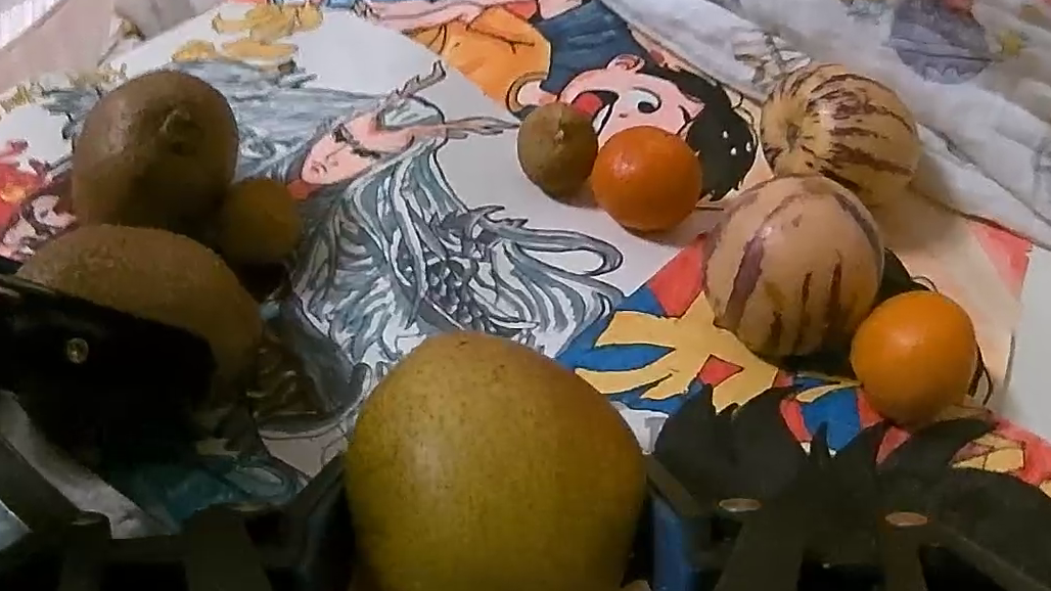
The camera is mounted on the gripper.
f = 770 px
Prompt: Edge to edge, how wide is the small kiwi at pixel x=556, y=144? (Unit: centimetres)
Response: 2.8 cm

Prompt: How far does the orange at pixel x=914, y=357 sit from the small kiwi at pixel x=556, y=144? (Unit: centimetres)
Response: 12.7 cm

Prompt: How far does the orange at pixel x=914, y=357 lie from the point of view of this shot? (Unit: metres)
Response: 0.172 m

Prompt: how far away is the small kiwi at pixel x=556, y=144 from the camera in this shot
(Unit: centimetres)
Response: 24.1 cm

